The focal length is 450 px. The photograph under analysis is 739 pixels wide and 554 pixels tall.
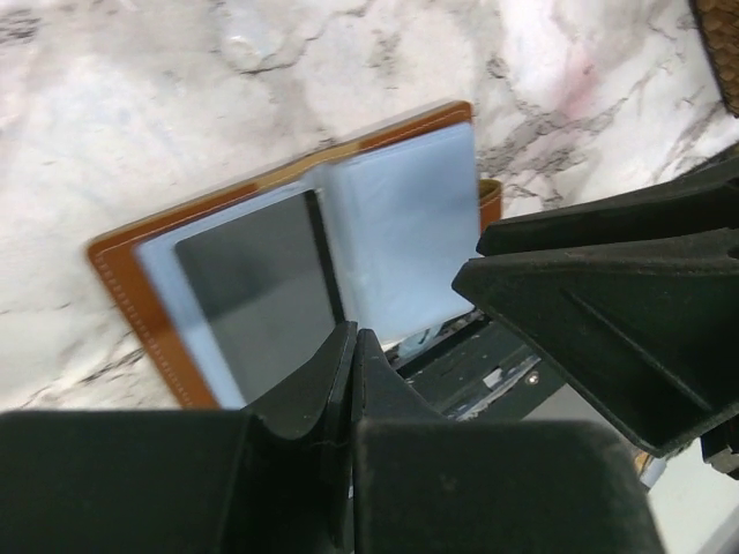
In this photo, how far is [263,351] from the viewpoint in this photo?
0.600 feet

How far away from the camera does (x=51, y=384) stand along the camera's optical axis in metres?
0.15

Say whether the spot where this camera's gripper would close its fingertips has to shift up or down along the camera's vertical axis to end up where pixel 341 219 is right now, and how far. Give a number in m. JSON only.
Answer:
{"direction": "up", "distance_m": 0.043}

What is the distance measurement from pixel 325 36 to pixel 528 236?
10.1 centimetres

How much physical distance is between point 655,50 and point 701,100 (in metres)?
0.09

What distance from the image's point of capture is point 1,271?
0.13 m

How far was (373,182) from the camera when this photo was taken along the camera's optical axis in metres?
0.17

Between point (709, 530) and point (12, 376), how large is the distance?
109.07 inches

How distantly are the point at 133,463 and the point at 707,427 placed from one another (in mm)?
146

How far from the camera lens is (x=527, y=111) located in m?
0.22

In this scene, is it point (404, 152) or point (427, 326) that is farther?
point (427, 326)

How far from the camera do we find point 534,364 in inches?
13.38

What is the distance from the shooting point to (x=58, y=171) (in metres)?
0.13

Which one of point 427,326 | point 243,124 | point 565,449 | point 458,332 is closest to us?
point 565,449

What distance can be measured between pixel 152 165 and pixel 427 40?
0.11 meters

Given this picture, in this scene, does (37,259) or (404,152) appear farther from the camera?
(404,152)

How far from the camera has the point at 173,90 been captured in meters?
0.14

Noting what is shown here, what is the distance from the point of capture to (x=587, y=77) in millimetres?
238

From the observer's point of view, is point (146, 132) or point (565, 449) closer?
point (565, 449)

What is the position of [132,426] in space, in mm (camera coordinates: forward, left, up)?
(32, 17, -10)

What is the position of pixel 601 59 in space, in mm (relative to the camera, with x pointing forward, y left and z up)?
(238, -121, 119)

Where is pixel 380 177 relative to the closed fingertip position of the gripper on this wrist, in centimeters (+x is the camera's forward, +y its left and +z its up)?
(2.4, -0.9, 5.9)

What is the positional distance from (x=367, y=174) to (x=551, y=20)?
4.82 inches

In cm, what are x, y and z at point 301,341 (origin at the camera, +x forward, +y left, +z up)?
(19.1, 3.0, -2.5)

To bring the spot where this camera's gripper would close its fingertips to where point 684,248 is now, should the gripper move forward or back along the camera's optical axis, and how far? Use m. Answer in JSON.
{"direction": "back", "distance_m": 0.032}

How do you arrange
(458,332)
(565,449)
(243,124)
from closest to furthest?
(565,449)
(243,124)
(458,332)

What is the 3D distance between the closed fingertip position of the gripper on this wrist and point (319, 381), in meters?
0.05
